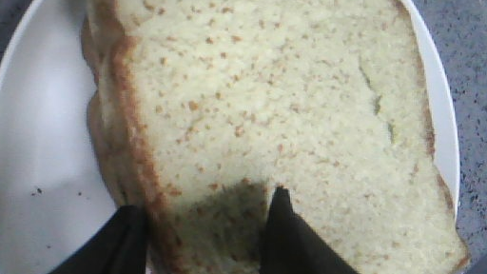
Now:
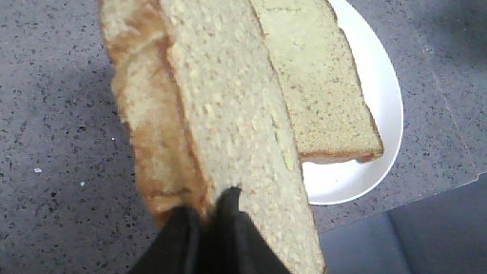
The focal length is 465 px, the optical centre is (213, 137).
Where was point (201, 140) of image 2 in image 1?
moved
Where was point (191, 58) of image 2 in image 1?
moved
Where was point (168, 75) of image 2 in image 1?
moved
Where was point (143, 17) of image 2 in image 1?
moved
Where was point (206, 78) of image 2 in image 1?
moved
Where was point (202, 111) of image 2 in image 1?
moved
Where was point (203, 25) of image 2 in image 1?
moved
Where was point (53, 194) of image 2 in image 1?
out of view
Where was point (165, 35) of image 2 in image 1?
moved
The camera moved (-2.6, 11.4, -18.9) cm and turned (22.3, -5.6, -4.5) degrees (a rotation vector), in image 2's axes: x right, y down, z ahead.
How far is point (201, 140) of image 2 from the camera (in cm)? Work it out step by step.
Match in image 1: it moved, so can't triangulate
Depth ≈ 12.0 cm
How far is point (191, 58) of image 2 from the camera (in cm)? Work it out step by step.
Match in image 1: it moved, so can't triangulate
Depth ≈ 12.6 cm
